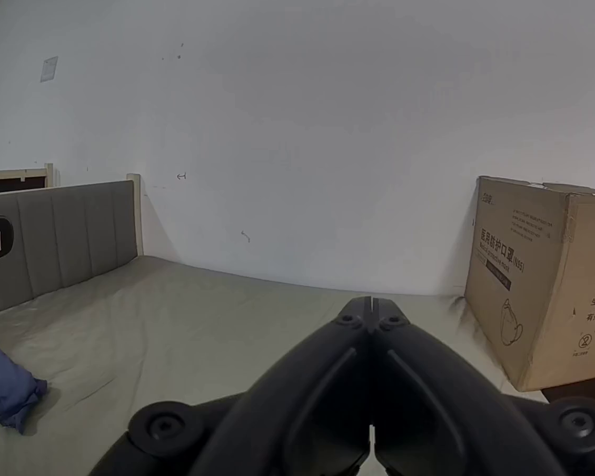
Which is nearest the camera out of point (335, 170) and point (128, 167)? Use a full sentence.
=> From the camera's viewpoint, the closer of point (335, 170) and point (128, 167) is point (335, 170).
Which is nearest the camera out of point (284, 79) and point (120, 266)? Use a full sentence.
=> From the camera's viewpoint, the closer of point (284, 79) and point (120, 266) is point (284, 79).
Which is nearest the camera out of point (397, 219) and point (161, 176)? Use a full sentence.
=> From the camera's viewpoint, the closer of point (397, 219) and point (161, 176) is point (397, 219).
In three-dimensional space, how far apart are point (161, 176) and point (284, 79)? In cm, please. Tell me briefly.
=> From point (161, 176) to point (284, 79) it is 72.7 cm.
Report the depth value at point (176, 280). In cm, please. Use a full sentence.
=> From the look of it, point (176, 280) is 119.5 cm from the camera.
